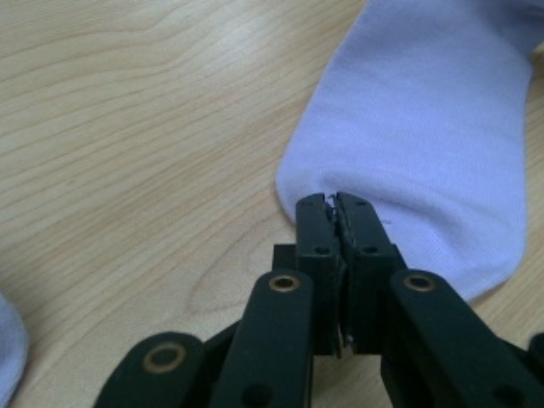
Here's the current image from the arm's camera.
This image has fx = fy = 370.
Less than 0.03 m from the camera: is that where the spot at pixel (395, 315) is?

No.

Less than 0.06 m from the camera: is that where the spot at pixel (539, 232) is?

No.

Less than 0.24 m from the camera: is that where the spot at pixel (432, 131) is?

Yes.

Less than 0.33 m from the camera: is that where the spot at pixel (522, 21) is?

Yes.

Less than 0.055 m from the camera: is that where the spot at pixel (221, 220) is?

No.

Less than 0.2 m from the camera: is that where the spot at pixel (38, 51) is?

Yes.

